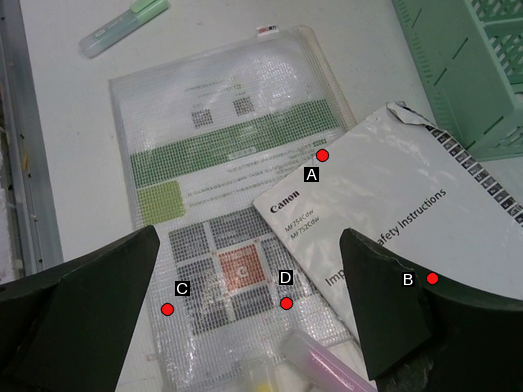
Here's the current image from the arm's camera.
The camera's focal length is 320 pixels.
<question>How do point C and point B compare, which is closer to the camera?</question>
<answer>It's point B.</answer>
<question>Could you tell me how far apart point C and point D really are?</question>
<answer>The distance is about 9.9 cm.</answer>
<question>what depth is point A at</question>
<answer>It's about 29.7 cm away.</answer>
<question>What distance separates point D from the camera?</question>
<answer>26.4 cm, roughly.</answer>
